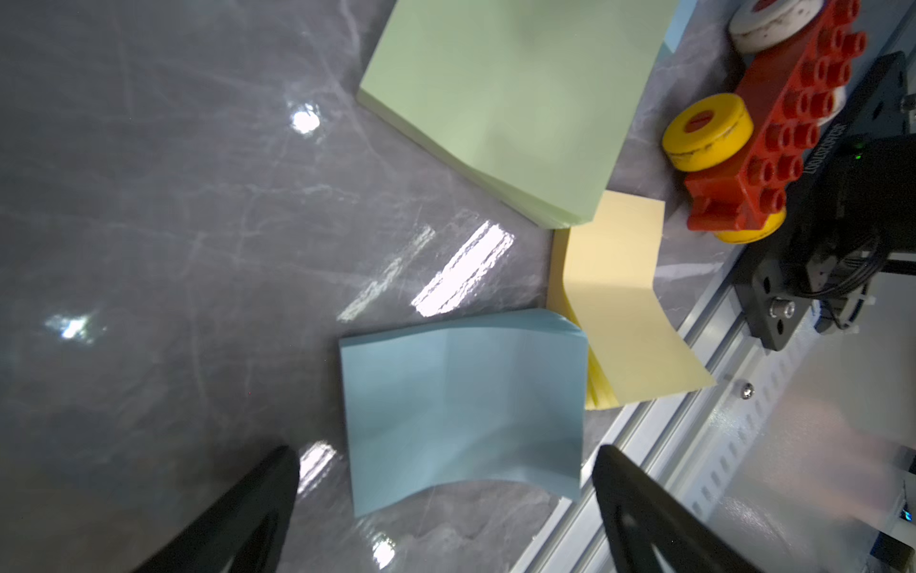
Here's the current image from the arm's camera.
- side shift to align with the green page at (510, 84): 1.9 centimetres right.
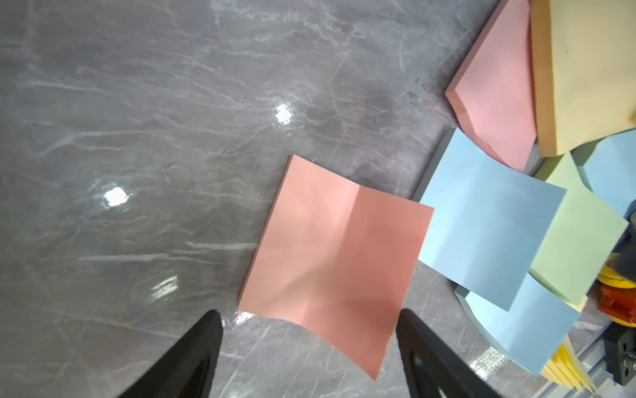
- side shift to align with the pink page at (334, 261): 1.2 centimetres right.
